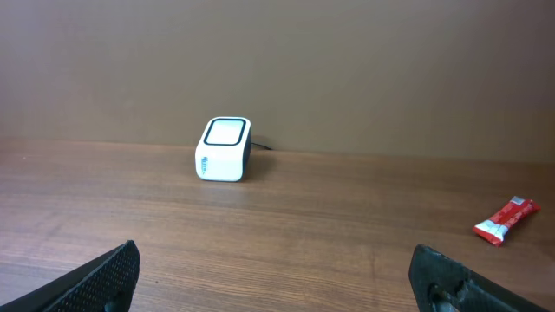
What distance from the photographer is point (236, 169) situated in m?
0.508

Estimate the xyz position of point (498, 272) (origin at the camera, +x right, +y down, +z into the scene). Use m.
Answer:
(0.258, 0.136, 0.322)

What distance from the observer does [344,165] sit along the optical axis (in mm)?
574

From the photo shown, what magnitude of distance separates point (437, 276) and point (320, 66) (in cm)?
52.5

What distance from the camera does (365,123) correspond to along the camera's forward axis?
1.948 feet

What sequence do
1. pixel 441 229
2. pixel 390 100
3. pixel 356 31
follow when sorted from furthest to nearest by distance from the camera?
pixel 390 100 > pixel 356 31 > pixel 441 229

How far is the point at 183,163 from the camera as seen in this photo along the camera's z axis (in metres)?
0.592

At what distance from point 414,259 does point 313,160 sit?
50.2cm

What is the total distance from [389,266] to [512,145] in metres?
0.444

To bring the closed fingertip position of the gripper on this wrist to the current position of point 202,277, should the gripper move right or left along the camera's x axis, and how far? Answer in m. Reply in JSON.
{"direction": "left", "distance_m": 0.083}

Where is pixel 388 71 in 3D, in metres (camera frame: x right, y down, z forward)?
(0.220, -0.163, 0.544)

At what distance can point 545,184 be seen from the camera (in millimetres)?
498

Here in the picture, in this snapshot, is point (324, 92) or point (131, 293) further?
point (324, 92)

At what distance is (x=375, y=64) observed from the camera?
0.542 meters

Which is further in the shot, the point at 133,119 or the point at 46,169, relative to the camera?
the point at 133,119

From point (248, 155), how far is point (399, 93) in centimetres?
32.4

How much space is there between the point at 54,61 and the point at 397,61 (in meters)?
0.750

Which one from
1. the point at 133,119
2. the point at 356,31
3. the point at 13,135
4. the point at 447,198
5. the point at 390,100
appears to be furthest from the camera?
the point at 13,135

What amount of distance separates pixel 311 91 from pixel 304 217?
27.8 cm

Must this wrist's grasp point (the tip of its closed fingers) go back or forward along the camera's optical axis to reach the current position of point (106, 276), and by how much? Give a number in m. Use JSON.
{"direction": "back", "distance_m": 0.018}

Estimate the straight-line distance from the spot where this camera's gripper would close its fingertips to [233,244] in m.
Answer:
0.292

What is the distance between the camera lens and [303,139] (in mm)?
630

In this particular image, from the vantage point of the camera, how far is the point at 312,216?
423 mm

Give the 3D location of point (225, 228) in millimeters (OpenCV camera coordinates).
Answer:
(-70, 104, 401)

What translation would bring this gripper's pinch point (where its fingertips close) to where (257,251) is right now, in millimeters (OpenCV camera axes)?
(-21, 88, 263)

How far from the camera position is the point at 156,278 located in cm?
32.2

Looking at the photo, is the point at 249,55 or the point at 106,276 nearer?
the point at 106,276
